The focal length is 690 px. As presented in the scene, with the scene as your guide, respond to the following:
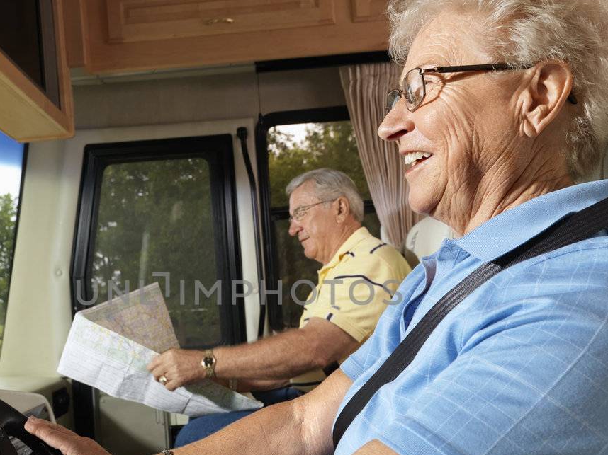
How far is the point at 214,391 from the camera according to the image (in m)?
2.24

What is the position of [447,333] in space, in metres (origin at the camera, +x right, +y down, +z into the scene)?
(0.16, 0.12, 0.79)

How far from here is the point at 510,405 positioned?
609 mm

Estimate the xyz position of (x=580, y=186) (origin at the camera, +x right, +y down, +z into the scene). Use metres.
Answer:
(0.33, -0.05, 0.89)

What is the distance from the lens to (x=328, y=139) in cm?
328

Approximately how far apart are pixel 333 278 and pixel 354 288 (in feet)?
0.41

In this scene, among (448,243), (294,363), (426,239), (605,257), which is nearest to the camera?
(605,257)

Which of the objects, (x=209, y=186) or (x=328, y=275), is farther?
(x=209, y=186)

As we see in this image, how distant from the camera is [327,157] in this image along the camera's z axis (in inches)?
129

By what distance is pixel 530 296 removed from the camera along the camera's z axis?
2.39ft

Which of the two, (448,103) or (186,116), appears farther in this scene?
(186,116)

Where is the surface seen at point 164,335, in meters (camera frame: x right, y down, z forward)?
(-0.48, 0.37, 2.32)

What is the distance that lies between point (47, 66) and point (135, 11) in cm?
62

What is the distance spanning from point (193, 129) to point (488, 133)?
2.34 meters

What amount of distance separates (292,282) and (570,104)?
2194mm

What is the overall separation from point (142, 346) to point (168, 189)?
123 centimetres

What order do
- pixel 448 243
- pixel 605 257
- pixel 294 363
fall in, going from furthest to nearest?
pixel 294 363
pixel 448 243
pixel 605 257

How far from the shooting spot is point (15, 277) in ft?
10.0

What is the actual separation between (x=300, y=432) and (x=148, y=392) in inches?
45.0

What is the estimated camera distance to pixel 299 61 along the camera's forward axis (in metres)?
3.12

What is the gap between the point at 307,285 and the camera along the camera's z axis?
3.14 metres

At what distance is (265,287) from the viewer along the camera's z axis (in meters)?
3.12

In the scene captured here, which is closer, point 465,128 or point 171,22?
point 465,128
